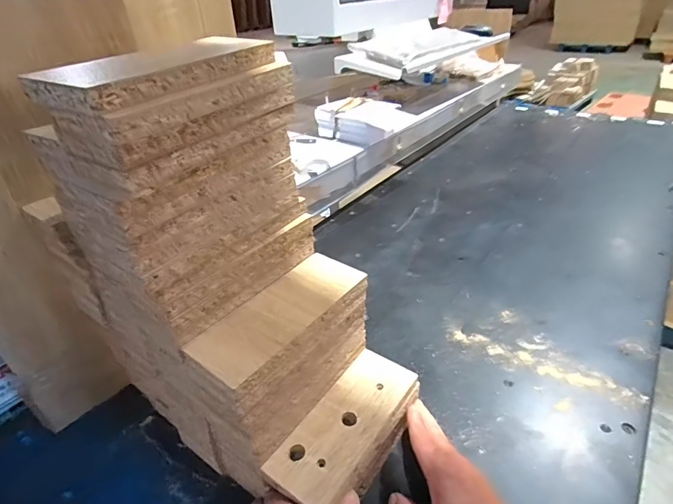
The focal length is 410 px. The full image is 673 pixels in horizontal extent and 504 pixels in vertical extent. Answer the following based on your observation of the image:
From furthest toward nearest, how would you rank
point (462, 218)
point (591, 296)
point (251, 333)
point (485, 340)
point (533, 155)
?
point (533, 155) → point (462, 218) → point (591, 296) → point (485, 340) → point (251, 333)

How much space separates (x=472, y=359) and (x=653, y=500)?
4.131 feet

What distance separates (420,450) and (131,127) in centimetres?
34.6

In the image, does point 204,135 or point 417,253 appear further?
point 417,253

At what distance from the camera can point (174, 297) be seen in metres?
0.305

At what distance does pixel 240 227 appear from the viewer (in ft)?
1.109

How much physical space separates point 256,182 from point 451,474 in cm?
29.4

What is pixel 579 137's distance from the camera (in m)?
1.171

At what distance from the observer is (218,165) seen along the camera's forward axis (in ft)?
0.988

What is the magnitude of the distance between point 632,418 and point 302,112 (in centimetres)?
95.7

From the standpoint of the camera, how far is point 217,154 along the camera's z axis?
11.67 inches

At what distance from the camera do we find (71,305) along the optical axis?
1.434 feet

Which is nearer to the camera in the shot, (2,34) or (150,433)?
(2,34)

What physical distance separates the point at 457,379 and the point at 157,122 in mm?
438

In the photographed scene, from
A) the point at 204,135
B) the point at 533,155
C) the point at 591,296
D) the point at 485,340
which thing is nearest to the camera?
the point at 204,135

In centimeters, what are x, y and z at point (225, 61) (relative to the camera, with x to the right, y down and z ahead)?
(-7.9, -13.5, 28.9)

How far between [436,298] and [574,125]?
983 mm

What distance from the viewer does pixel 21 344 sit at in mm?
415

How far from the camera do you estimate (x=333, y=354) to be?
0.394 m

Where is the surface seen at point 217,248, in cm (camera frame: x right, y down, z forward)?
(-9.5, -0.2, 32.4)

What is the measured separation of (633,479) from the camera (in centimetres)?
39.7

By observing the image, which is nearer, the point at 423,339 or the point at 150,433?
the point at 150,433

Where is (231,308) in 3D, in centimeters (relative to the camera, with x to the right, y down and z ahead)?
(-9.1, 4.9, 35.3)
